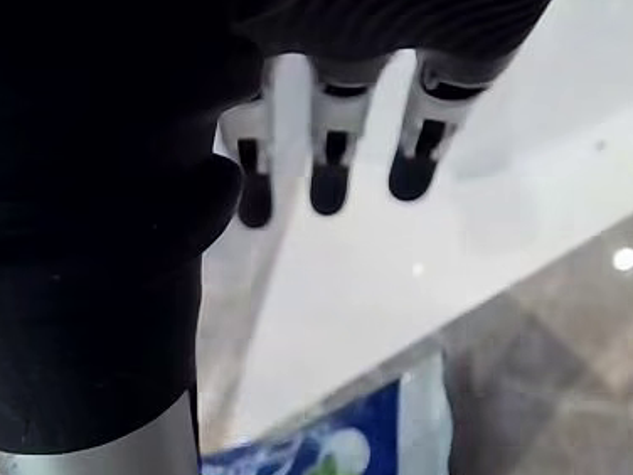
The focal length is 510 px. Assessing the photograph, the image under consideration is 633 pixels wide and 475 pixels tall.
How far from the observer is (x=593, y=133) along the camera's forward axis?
1.055ft

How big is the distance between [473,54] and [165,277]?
0.061m

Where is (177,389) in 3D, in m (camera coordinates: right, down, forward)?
(-0.019, 0.021, 0.067)

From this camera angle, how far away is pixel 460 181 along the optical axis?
36.0 cm

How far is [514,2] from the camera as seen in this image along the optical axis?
0.076 metres

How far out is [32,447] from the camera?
59 mm

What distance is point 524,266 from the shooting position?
0.977 ft

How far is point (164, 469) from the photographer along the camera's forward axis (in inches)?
2.67

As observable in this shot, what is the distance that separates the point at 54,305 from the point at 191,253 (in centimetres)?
1.6

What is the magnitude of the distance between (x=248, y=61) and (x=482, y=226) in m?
0.308

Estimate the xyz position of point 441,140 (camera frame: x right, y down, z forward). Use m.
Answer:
(0.033, -0.025, 0.135)

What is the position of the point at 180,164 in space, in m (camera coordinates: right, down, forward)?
(-0.014, -0.008, 0.054)

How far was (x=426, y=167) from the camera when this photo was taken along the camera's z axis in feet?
0.478

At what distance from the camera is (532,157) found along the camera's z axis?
0.338 metres

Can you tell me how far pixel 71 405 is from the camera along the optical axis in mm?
57

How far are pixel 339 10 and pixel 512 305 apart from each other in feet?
0.722
